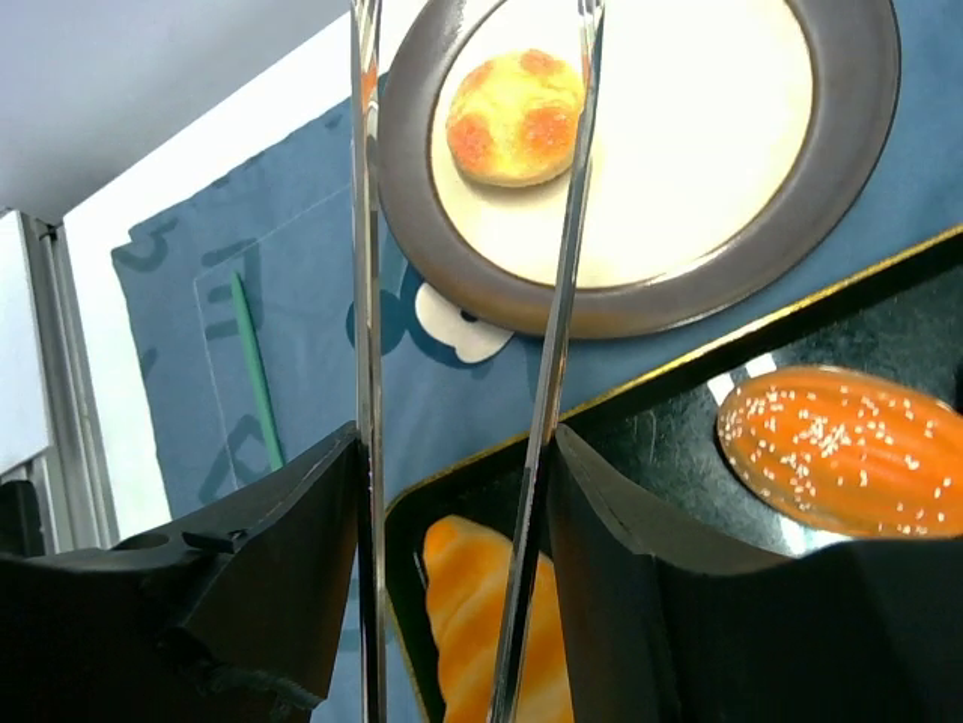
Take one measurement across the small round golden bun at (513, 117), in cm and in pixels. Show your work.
True size ≈ 6.1 cm
Edge pixels: (500, 186), (526, 51)
Apparent size = √((526 - 500)² + (186 - 51)²) = 137 px
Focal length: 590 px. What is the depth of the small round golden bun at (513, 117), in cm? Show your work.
Distance from the camera = focal length · true size / apparent size = 590 · 6.1 / 137 = 26.3 cm
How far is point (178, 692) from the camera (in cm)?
6.1
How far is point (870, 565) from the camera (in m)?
0.033
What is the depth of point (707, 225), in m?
0.243
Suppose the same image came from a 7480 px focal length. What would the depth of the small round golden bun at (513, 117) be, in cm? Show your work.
Distance from the camera = focal length · true size / apparent size = 7480 · 6.1 / 137 = 333.1 cm
